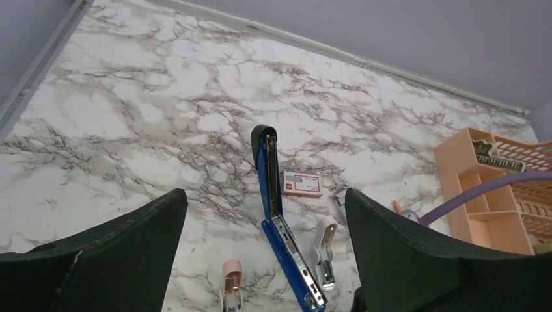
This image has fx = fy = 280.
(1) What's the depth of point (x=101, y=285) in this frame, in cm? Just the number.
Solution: 7.6
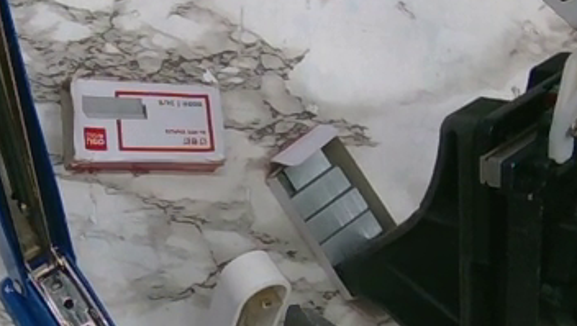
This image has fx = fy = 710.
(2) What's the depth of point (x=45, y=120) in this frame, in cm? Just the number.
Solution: 29.5
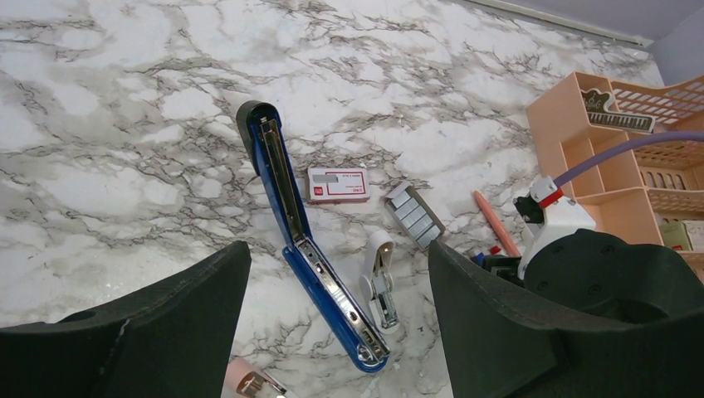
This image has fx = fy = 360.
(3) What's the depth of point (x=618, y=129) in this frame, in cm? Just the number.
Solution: 45.8
